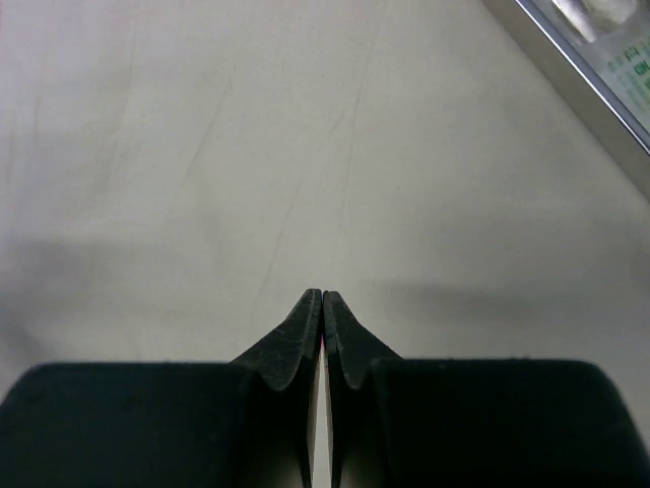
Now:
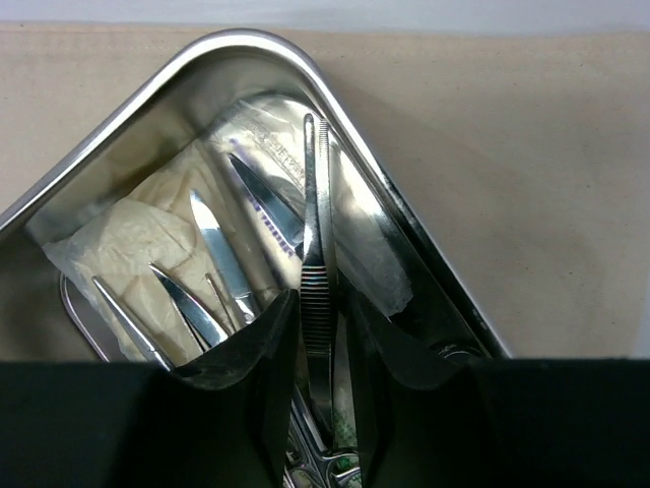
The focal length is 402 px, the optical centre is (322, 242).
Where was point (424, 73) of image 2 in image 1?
out of view
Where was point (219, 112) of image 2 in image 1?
out of view
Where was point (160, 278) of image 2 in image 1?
out of view
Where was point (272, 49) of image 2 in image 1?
out of view
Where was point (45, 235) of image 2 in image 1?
out of view
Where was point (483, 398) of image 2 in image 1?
on the gripper
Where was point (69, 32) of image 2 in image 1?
out of view
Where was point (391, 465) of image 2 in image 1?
on the gripper
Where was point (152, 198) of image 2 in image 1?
out of view
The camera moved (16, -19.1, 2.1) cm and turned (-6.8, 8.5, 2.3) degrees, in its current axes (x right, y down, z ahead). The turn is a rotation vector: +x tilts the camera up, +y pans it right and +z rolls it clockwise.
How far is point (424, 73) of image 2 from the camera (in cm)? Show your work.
Same point in image 1: out of view, so can't triangulate
Depth ~ 13.9 cm
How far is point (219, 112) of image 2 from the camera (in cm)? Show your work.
Same point in image 1: out of view, so can't triangulate
Depth ~ 14.4 cm
